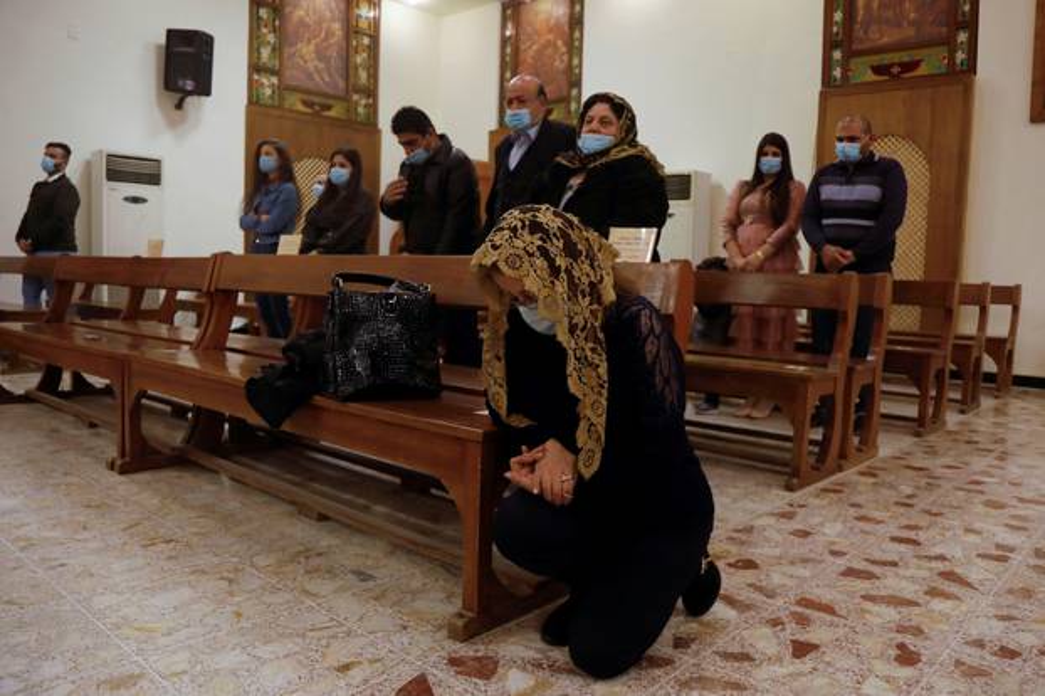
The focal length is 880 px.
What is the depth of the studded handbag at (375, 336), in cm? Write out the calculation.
Edges: (382, 275), (382, 399)
Physical size ≈ 30.0 cm
Size in the image = 399 - 275 = 124 px
Distance = focal length · physical size / size in the image = 880 · 30.0 / 124 = 212.9 cm
